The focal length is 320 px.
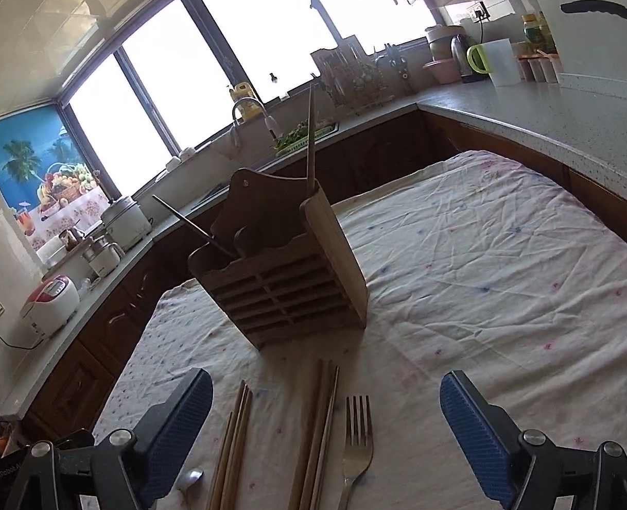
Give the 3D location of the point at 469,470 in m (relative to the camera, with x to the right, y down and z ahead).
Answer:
(0.098, 0.133, 0.147)

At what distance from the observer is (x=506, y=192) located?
37.9 centimetres

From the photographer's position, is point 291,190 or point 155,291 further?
point 155,291

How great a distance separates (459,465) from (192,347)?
407 millimetres

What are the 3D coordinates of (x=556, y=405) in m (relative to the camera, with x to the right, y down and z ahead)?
(0.161, 0.095, 0.146)

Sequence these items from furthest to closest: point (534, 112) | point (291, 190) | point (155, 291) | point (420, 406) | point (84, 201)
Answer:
point (84, 201) → point (155, 291) → point (534, 112) → point (291, 190) → point (420, 406)

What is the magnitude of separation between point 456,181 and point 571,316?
33.6 centimetres

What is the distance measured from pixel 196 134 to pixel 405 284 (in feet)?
6.89

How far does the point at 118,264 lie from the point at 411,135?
5.127 feet

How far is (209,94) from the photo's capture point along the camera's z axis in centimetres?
185.9

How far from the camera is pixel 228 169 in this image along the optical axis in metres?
1.89

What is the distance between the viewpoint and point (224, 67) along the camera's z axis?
5.724ft

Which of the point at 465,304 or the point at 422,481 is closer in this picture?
the point at 422,481

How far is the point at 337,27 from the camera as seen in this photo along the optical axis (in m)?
1.59

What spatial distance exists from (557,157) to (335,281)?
370 millimetres

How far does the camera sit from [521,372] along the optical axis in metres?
0.18

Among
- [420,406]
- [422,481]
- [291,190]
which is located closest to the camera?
[422,481]

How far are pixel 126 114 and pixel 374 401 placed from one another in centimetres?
251.4

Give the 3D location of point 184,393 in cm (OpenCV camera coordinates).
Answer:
(-4.3, 4.4, 9.1)

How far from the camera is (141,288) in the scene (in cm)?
135.4

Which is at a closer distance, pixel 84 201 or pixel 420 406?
pixel 420 406

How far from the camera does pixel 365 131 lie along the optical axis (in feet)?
3.98

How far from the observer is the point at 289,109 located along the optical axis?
5.522 ft
